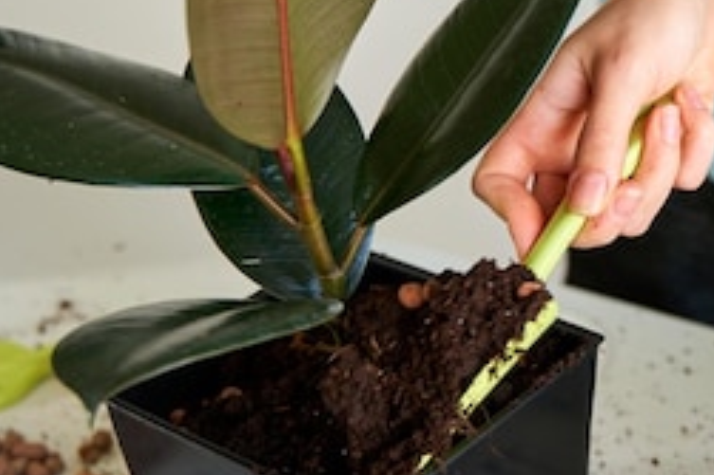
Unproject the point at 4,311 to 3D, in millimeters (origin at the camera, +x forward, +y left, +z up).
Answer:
(1325, 248, -53)

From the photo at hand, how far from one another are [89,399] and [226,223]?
203 mm

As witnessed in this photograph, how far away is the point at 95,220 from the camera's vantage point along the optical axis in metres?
1.43

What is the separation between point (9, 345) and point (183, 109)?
0.38 m

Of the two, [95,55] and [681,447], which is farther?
[681,447]

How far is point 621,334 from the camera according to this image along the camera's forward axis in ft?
4.07

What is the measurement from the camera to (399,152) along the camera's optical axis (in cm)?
95

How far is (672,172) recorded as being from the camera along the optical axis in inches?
38.1

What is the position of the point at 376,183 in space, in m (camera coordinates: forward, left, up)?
(0.95, -0.01, 0.03)

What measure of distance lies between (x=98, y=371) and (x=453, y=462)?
0.58ft

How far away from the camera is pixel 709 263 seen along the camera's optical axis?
1.35 m

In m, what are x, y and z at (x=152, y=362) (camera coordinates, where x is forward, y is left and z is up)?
(0.80, 0.09, -0.05)

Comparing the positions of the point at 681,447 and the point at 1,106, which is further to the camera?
the point at 681,447

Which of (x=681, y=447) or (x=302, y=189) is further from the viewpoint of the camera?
(x=681, y=447)

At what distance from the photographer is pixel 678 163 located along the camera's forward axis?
0.97 meters

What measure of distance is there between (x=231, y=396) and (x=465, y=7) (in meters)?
0.24

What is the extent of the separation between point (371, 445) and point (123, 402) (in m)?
0.14

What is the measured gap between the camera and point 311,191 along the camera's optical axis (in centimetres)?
93

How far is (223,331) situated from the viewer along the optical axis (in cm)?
83

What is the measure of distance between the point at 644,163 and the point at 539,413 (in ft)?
0.49

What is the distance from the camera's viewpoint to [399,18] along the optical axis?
2530mm
